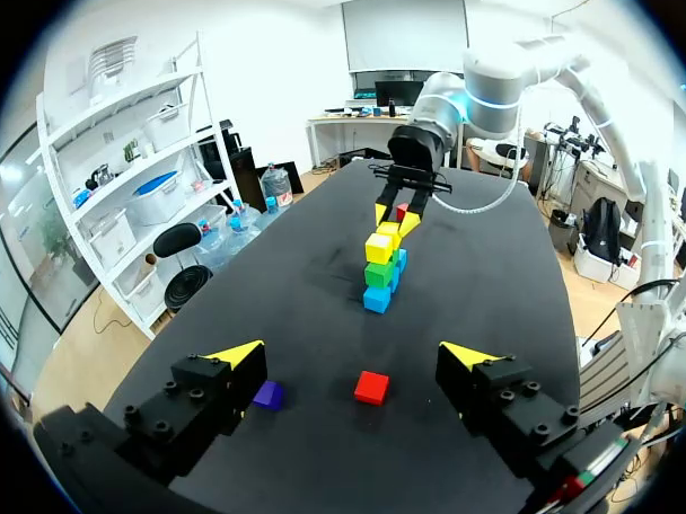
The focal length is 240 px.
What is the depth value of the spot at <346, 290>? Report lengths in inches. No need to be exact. About 15 in from the camera.
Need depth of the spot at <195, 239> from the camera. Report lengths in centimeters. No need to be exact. I'd say 107 cm.
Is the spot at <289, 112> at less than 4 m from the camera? yep
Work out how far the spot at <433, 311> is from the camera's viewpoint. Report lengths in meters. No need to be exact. The depth is 0.33 m.
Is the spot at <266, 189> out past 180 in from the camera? nope
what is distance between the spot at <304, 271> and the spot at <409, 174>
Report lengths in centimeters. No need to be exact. Roughly 25 cm.
